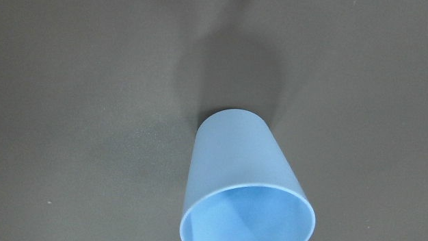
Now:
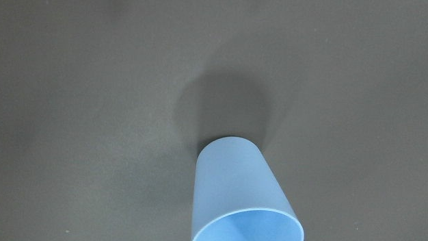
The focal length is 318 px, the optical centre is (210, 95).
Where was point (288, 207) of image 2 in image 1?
[298, 187]
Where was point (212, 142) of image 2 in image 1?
[214, 114]
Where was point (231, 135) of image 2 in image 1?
[237, 107]
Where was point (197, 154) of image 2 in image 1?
[197, 126]
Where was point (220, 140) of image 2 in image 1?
[224, 111]
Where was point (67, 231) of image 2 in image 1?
[49, 202]
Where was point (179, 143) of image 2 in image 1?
[177, 112]
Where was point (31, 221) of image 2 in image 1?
[10, 189]
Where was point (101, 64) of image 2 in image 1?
[93, 10]
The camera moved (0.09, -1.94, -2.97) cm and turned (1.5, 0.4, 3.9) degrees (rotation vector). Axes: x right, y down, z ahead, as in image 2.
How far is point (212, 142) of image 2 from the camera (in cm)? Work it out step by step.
Same point in image 1: (214, 114)
Lens distortion: small
Without the rotation = (214, 114) rotated by (-1.5, -0.4, -3.9) degrees = (213, 122)
Disparity in y = 122 - 142 = -20 px
Pixels from centre = 122 - 95 = 27 px
Depth = (focal length * move down - pixels from centre * move ahead) / disparity = (318 * (-1.94) - 27 * (-2.97)) / (-20) = (-616.92 - (-80.19)) / (-20) = -536.73 / (-20) = 26.8 cm
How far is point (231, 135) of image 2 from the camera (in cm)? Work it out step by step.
Same point in image 1: (237, 107)
Lens distortion: small
Without the rotation = (237, 107) rotated by (-1.5, -0.4, -3.9) degrees = (236, 114)
Disparity in y = 114 - 135 = -21 px
Pixels from centre = 114 - 95 = 19 px
Depth = (focal length * move down - pixels from centre * move ahead) / disparity = (318 * (-1.94) - 19 * (-2.97)) / (-21) = (-616.92 - (-56.43)) / (-21) = -560.49 / (-21) = 26.7 cm
